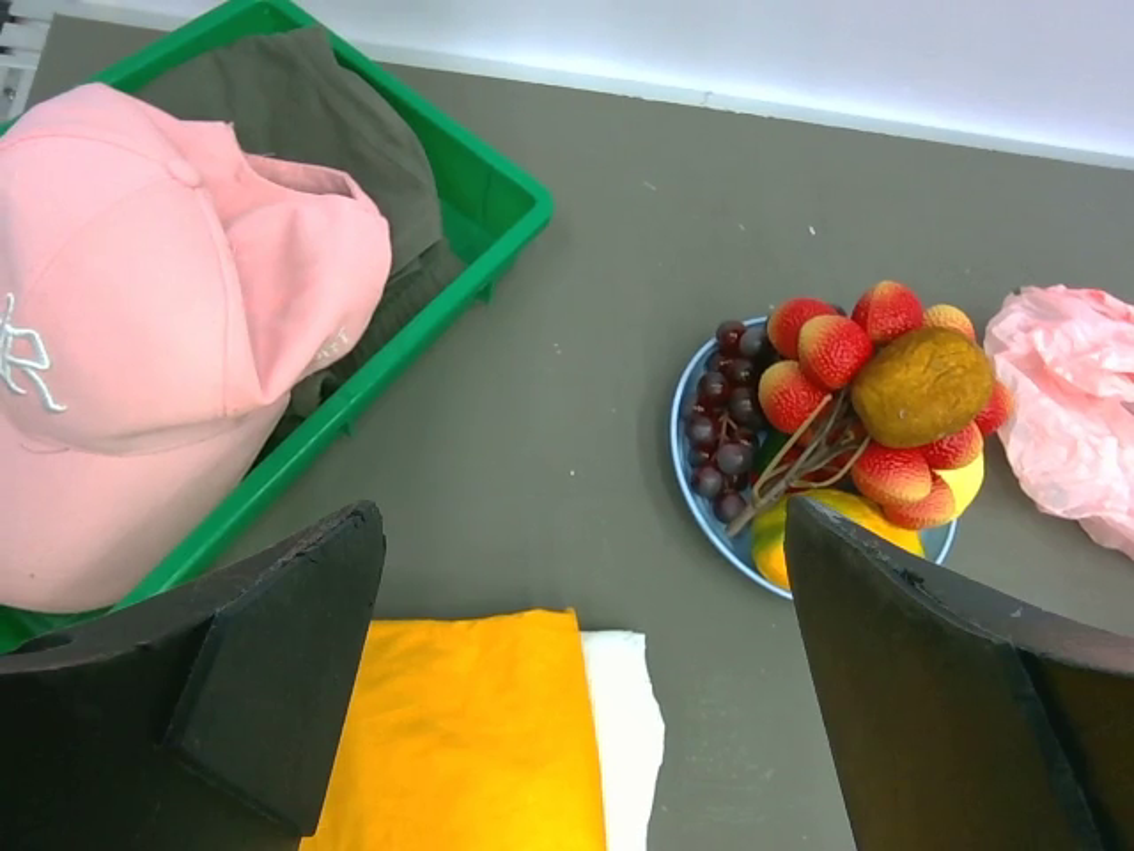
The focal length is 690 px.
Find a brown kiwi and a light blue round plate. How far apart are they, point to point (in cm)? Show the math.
Brown kiwi: at (920, 385), depth ≈ 33.0 cm
Light blue round plate: at (707, 523), depth ≈ 40.8 cm
Offset across the image ≈ 11.6 cm
Depth offset = 40.8 − 33.0 = 7.8 cm
Straight-line distance = √(offset across the image² + depth offset²) = √(11.6² + 7.8²) = 14.0 cm
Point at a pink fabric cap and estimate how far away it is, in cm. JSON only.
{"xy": [160, 318], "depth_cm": 28.2}
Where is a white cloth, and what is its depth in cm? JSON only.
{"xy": [624, 710], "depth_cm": 34.8}
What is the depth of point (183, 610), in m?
0.084
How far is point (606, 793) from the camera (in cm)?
33.1
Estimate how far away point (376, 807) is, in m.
0.301
